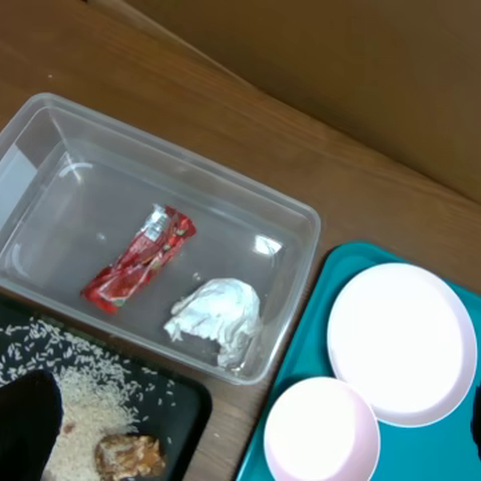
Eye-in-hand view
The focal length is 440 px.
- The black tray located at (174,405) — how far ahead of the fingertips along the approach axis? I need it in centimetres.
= 26.6
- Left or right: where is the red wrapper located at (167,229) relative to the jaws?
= left
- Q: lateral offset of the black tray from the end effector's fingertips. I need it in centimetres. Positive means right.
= -10.1
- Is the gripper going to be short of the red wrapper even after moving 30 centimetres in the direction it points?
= yes
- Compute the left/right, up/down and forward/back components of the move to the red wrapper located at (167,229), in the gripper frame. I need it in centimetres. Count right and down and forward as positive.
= -11.3, 12.7, 36.8
